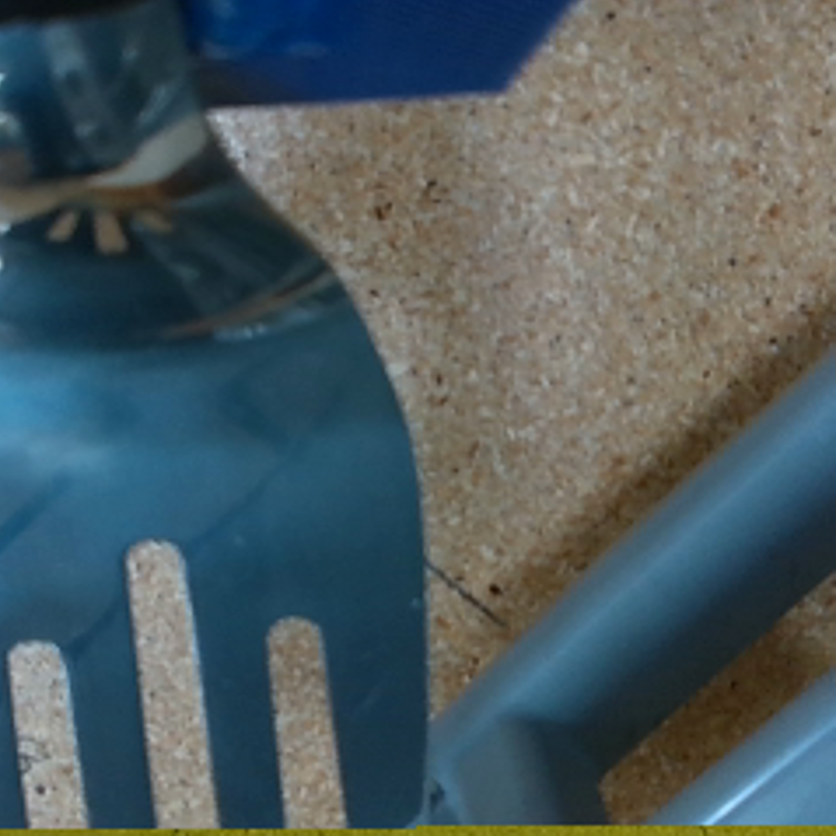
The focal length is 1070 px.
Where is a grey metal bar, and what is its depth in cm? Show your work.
Location: (739, 543)
Edge pixels: (615, 551), (720, 668)
Size in the image = √((720 - 615)² + (668 - 551)²) = 157 px
True size ≈ 2.1 cm
Distance = focal length · true size / size in the image = 1070 · 2.1 / 157 = 14.3 cm
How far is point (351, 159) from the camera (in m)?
0.15
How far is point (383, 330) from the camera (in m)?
0.16
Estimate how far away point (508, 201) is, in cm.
15.3
